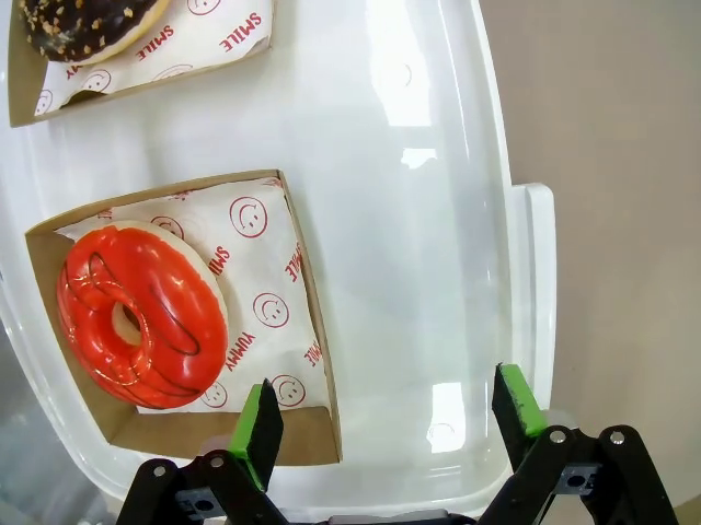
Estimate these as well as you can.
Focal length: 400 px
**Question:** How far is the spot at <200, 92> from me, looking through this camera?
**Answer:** 5.9in.

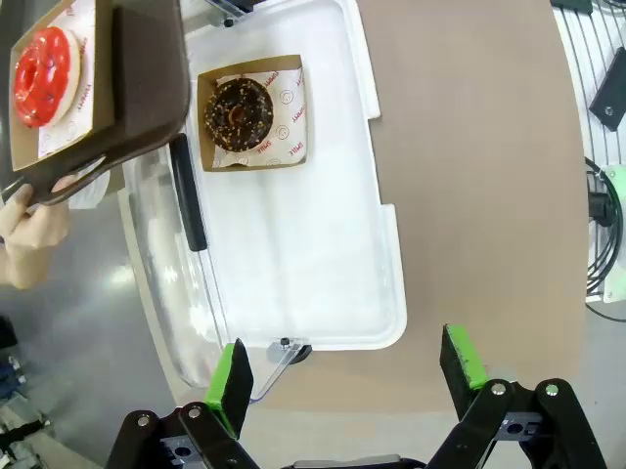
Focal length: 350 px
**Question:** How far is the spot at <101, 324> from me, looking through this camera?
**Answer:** 69.8in.

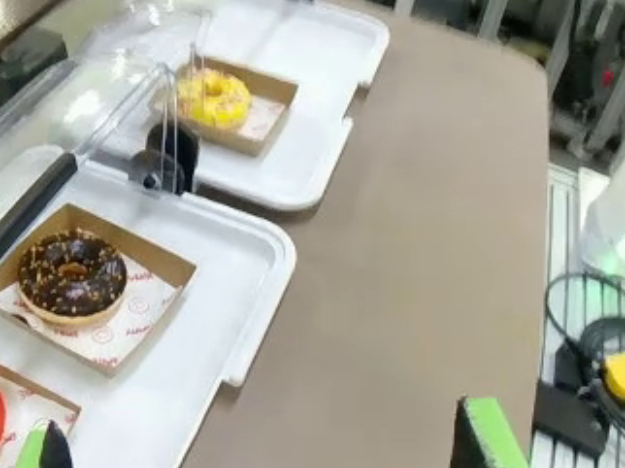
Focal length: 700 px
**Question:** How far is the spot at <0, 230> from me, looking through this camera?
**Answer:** 14.1in.

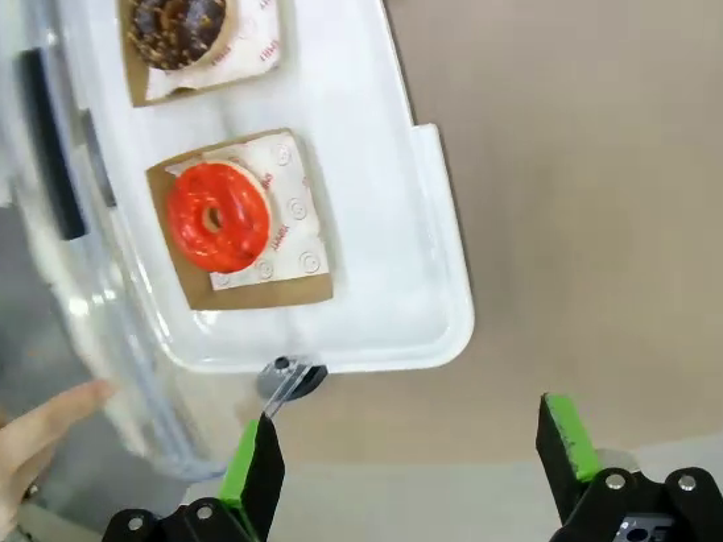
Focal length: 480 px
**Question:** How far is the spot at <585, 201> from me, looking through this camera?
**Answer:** 12.1in.

